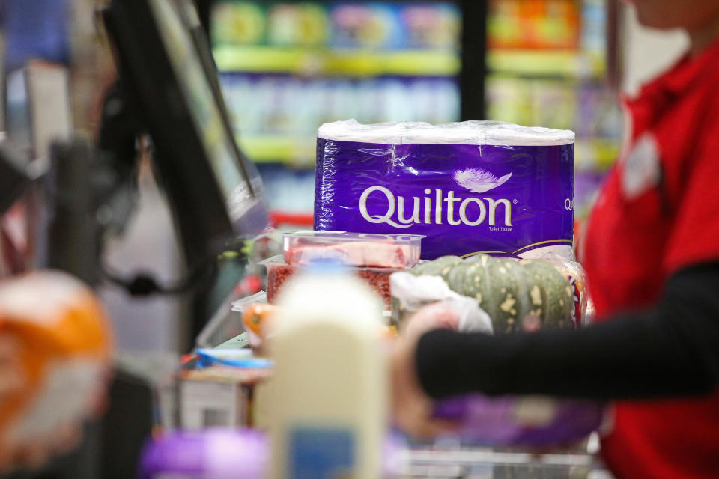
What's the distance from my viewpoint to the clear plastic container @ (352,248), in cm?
164.9 centimetres
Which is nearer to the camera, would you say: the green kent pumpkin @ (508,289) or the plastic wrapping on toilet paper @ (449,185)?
the green kent pumpkin
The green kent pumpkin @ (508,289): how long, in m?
0.189 metres
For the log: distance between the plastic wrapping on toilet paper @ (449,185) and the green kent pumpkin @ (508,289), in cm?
30.9 centimetres
